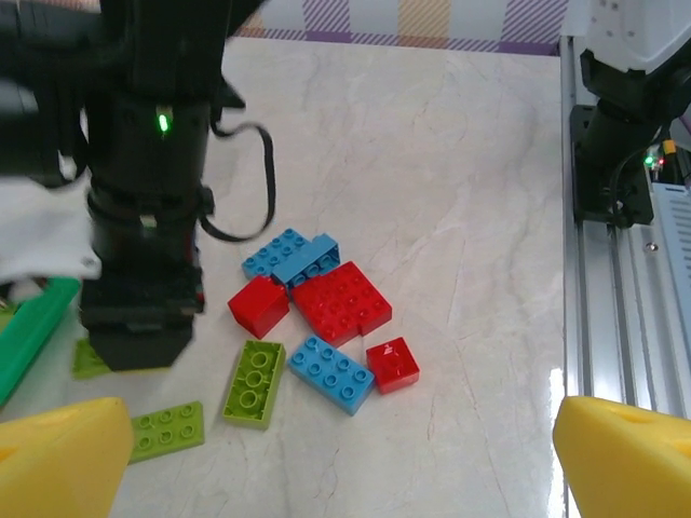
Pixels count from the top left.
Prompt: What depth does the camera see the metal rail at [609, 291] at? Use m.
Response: 0.372

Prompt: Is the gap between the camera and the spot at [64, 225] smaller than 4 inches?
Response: Nope.

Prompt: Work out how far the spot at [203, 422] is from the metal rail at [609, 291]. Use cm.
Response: 36.0

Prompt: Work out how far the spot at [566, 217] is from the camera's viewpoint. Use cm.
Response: 43.1

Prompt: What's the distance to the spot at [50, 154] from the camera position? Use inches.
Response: 7.0

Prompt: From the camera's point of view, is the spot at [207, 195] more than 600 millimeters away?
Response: Nope.

